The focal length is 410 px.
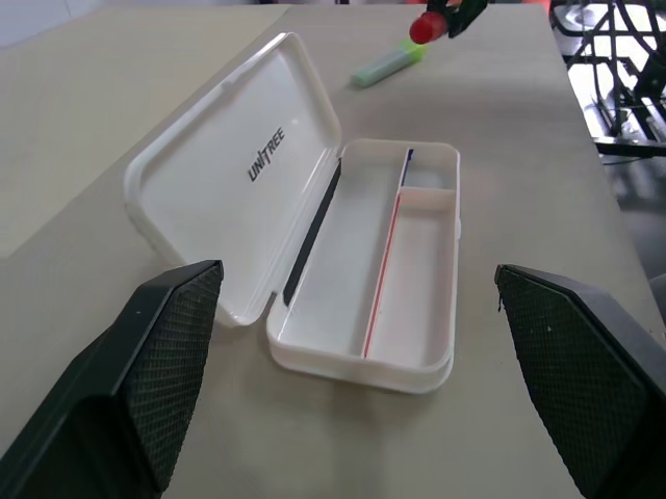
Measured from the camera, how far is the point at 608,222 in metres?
0.22

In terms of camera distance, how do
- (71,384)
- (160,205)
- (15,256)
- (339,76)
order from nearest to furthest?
(71,384)
(160,205)
(15,256)
(339,76)

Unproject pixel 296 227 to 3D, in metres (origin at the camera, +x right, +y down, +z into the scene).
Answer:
(-0.019, -0.013, 0.216)

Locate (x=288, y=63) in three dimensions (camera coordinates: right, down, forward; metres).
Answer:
(-0.026, -0.113, 0.245)

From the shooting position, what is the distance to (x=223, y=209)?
6.70 inches

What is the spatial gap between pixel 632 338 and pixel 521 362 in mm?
29

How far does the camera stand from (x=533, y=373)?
0.275 ft

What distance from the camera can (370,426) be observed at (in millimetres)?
147

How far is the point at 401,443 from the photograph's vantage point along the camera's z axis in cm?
14.2

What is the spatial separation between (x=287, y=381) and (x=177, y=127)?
0.345 ft

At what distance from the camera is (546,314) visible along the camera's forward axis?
8.0cm

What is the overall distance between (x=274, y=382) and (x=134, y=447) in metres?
0.11

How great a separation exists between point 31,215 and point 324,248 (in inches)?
7.84

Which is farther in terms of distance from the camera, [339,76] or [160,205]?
[339,76]

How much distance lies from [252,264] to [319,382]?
0.192 ft

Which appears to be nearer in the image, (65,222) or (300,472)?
(300,472)

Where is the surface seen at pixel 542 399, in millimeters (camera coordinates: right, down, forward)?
(42, 29, 80)

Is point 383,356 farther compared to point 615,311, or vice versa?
point 383,356

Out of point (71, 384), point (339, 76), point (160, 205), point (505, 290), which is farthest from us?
point (339, 76)

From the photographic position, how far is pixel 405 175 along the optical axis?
25.9 centimetres

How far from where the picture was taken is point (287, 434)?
0.480 feet

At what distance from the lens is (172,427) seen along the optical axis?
7.0 centimetres

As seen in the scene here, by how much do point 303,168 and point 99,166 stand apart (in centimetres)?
17.5
